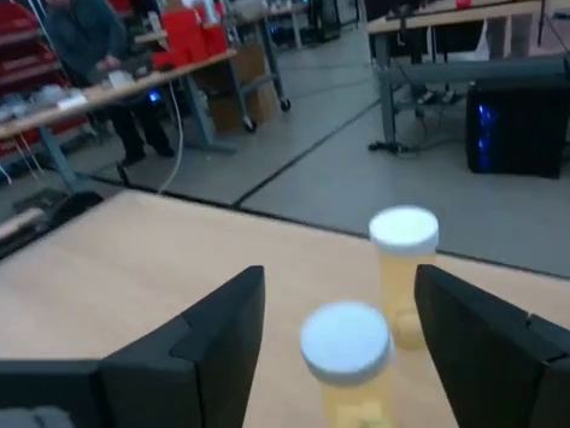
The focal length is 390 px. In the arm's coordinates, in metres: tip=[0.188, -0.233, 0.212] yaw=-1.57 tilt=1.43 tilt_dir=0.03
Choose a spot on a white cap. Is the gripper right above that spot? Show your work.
White cap: at (344, 333)
Where the gripper would land: (349, 328)
Error right in the image ~ -0.002 m
Error up in the image ~ -0.001 m
Image right, in the arm's axes = (cos(yaw), sin(yaw)) = (cos(-1.57), sin(-1.57)) = (0.001, -1.000)
Image up, in the arm's axes = (-sin(yaw), cos(yaw)) = (1.000, 0.001)
Move = error right * image right + error up * image up = -0.002 * (0.001, -1.000) + (-0.001) * (1.000, 0.001) = (-0.001, 0.002) m
New position = tip + move = (0.188, -0.233) + (-0.001, 0.002) = (0.187, -0.231) m
Length of the move = sqrt((-0.001)**2 + 0.002**2) = 0.002 m
Lined up (within 0.02 m)? 0.002 < 0.02, so yes
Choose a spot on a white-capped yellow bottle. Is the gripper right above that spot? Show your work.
White-capped yellow bottle: at (403, 227)
Where the gripper would land: (349, 328)
Error right in the image ~ 0.026 m
Error up in the image ~ 0.044 m
Image right, in the arm's axes = (cos(yaw), sin(yaw)) = (cos(-1.57), sin(-1.57)) = (0.001, -1.000)
Image up, in the arm's axes = (-sin(yaw), cos(yaw)) = (1.000, 0.001)
Move = error right * image right + error up * image up = 0.026 * (0.001, -1.000) + 0.044 * (1.000, 0.001) = (0.044, -0.026) m
New position = tip + move = (0.188, -0.233) + (0.044, -0.026) = (0.232, -0.259) m
Length of the move = sqrt(0.044**2 + (-0.026)**2) = 0.051 m
Lined up (within 0.02 m)? 0.051 >= 0.02, so no
